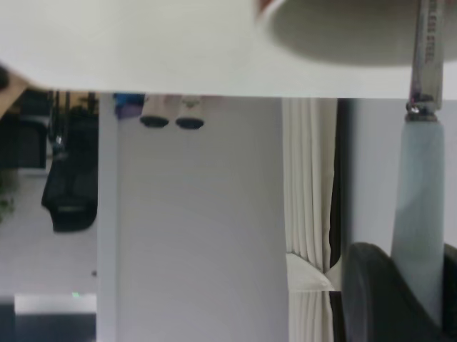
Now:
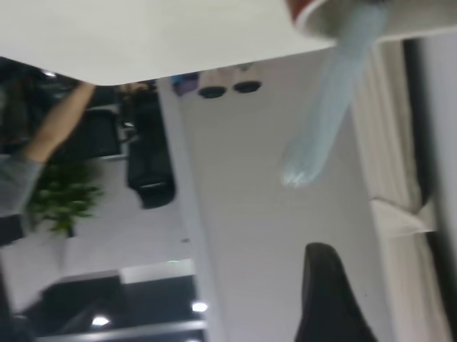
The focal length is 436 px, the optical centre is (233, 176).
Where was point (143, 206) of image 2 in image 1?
[54, 230]
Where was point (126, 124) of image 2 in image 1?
[56, 139]
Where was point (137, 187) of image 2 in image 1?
[53, 208]
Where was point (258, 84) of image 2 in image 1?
[201, 123]
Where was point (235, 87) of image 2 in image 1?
[177, 122]
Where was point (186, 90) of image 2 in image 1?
[128, 114]
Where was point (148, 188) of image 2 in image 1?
[64, 211]
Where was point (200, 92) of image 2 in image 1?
[142, 120]
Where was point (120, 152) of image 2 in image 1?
[43, 167]
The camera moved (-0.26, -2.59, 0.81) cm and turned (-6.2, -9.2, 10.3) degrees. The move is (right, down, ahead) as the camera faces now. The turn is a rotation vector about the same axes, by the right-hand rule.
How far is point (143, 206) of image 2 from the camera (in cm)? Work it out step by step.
In image 1: (54, 230)
Lens distortion: small
Without the rotation = (54, 230) rotated by (6.2, 9.2, -10.3) degrees = (140, 204)
Disparity in x = 140 - 143 = -3 px, too small to triangulate
Estimated depth ~ 310.5 cm
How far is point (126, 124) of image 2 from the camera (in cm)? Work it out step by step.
In image 1: (56, 139)
Lens distortion: small
Without the rotation = (56, 139) rotated by (6.2, 9.2, -10.3) degrees = (124, 119)
Disparity in y = 119 - 124 = -5 px, too small to triangulate
Estimated depth ~ 246.4 cm
